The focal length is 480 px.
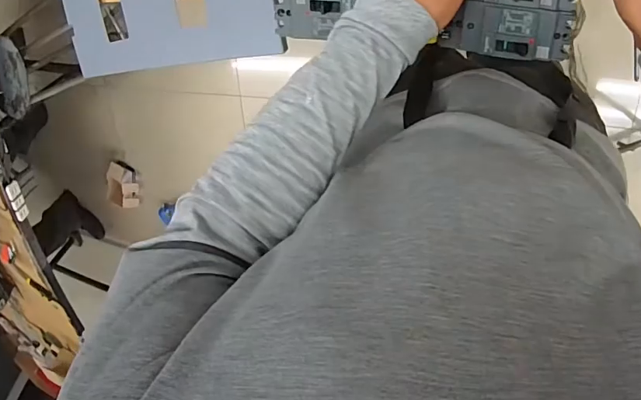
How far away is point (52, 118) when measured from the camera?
1781 millimetres

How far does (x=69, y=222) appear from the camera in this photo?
218.6 centimetres

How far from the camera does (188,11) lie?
614mm

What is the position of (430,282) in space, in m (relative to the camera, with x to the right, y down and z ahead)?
(0.049, 0.038, 0.216)

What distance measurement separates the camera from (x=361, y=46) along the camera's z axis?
328 millimetres

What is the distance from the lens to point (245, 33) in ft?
1.959

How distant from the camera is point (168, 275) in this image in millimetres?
282

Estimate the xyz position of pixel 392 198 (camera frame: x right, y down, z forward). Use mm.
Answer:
(42, -1, 281)

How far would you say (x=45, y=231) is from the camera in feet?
7.376

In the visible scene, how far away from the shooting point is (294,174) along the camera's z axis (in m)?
0.342

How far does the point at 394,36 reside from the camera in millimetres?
325
